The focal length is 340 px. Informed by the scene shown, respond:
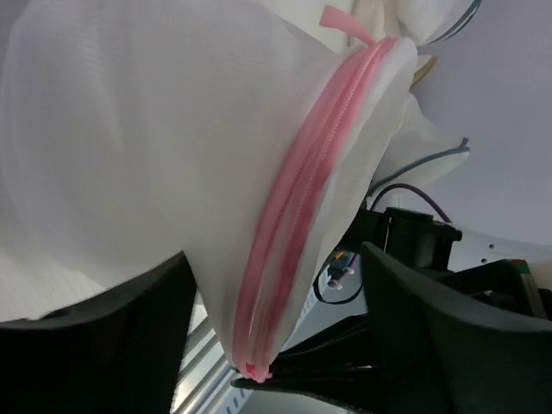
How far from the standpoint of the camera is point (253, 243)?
0.358 ft

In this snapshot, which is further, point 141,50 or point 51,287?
point 51,287

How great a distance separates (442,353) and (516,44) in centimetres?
58.7

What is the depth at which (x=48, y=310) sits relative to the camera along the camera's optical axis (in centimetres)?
18.3

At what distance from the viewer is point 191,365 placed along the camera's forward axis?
11.38 inches

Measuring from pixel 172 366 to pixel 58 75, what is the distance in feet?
0.428

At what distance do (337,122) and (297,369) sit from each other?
10.9cm

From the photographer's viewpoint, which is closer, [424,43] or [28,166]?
[28,166]

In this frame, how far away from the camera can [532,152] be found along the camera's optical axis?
0.544 metres

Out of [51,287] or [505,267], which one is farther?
[51,287]

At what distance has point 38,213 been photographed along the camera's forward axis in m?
0.166

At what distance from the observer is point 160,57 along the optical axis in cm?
12.6

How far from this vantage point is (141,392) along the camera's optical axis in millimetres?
89

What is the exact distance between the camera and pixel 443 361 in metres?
0.073

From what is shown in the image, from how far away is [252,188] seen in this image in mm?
111

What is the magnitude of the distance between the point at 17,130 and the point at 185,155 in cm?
9.0

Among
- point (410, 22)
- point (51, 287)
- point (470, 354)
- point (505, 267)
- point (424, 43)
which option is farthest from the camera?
point (424, 43)

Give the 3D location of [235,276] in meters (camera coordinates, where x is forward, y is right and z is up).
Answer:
(0.114, -0.015, -0.023)

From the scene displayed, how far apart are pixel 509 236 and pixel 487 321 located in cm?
68.0

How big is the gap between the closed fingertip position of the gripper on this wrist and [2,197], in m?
0.131

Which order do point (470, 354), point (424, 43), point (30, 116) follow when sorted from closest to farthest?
point (470, 354) < point (30, 116) < point (424, 43)

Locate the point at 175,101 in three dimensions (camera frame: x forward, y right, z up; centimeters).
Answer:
(12.5, -3.9, 4.0)

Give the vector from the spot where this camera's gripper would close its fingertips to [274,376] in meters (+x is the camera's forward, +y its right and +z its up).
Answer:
(0.003, -0.001, -0.058)

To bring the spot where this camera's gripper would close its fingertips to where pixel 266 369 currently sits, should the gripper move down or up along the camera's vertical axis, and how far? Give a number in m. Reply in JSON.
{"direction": "down", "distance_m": 0.041}

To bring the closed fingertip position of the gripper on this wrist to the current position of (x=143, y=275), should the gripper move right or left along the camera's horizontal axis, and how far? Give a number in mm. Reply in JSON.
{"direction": "left", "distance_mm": 42}

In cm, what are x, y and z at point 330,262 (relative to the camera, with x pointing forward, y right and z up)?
(50.4, 7.4, -8.0)

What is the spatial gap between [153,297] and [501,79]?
0.613 metres
